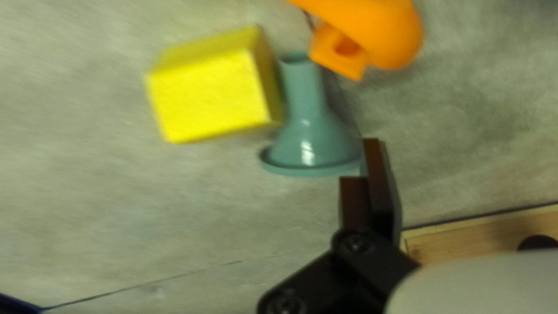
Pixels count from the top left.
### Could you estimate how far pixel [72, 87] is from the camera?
about 21 cm

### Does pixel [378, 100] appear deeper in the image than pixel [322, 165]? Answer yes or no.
yes

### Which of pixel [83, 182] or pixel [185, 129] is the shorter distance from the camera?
pixel [185, 129]

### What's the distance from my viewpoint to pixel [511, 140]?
about 26 cm

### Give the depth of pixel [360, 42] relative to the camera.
about 16 cm

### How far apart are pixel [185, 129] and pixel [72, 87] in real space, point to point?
about 7 cm

